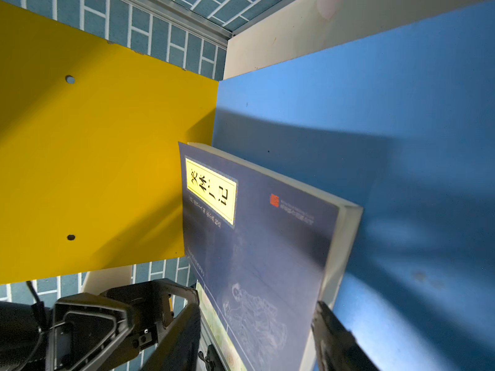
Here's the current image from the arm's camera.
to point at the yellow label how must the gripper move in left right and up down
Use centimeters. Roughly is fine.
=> left by 3 centimeters; up by 1 centimeter
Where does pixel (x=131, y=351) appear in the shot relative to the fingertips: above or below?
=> below
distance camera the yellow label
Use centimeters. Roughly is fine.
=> 17 centimeters
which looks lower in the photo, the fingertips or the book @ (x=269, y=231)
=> the fingertips
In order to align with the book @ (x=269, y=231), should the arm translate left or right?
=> right
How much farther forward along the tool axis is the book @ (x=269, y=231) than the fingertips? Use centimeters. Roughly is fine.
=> 4 centimeters
